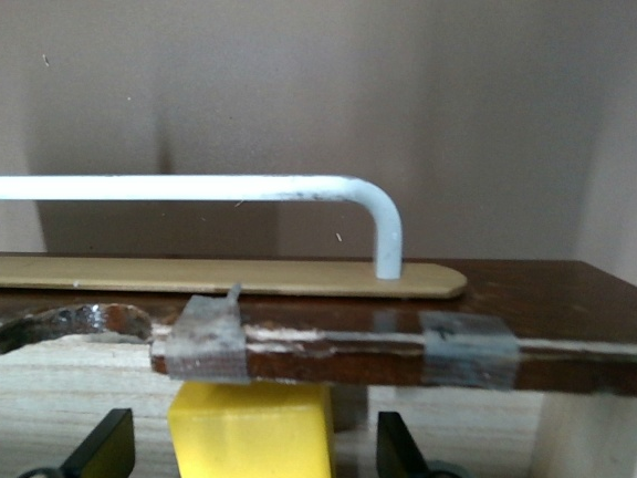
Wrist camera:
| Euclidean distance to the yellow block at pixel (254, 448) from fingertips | 3.3 cm |
